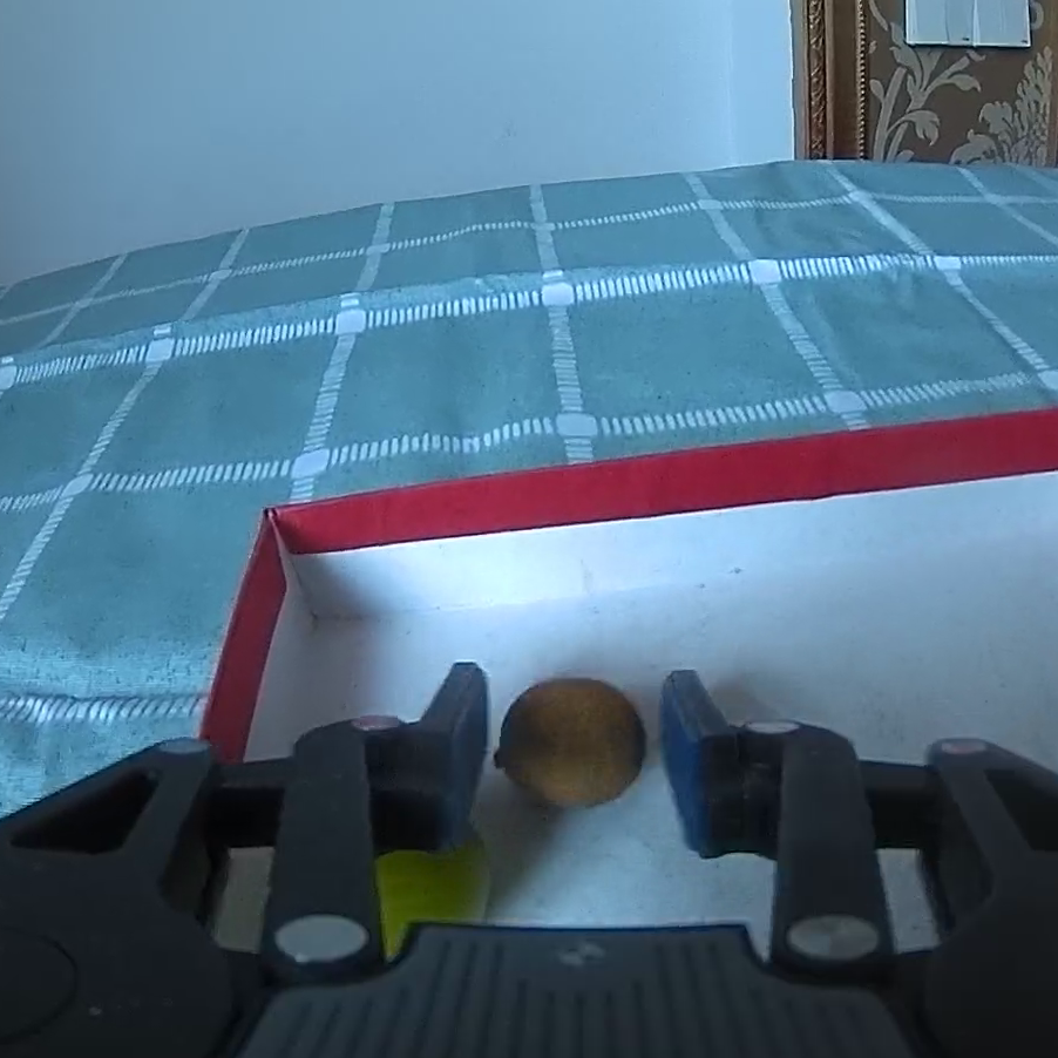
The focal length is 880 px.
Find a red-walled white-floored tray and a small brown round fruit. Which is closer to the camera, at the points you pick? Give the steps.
Red-walled white-floored tray: at (1057, 587), depth ≈ 19.7 cm
Small brown round fruit: at (568, 736), depth ≈ 15.4 cm
Compare the depths: 15.4 < 19.7
Closer: small brown round fruit
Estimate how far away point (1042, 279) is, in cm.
36.2
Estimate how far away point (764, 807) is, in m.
0.099
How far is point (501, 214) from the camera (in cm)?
46.7
